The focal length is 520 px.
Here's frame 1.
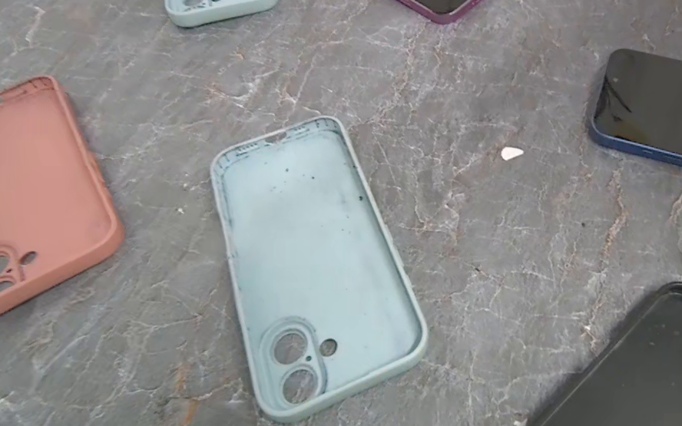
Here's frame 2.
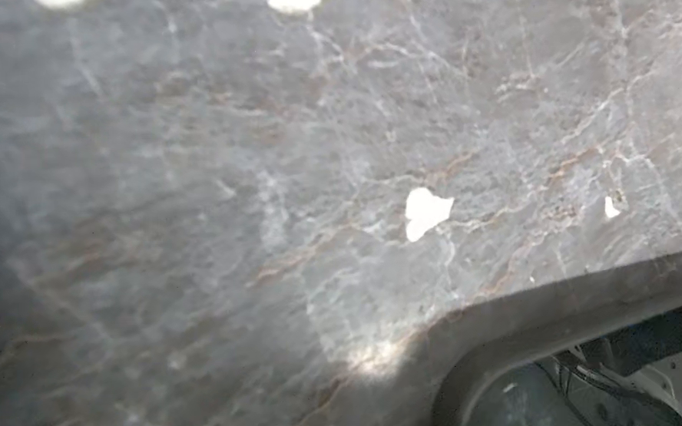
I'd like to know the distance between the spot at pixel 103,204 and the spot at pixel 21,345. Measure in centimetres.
~1.9 centimeters
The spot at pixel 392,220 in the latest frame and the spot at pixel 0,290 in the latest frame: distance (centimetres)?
~5.3 centimeters
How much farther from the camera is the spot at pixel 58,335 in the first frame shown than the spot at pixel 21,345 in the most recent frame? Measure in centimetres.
20.5 centimeters
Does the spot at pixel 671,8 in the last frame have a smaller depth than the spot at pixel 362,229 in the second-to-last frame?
yes
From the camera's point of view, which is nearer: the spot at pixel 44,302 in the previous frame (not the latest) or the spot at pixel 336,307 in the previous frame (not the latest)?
the spot at pixel 336,307 in the previous frame (not the latest)
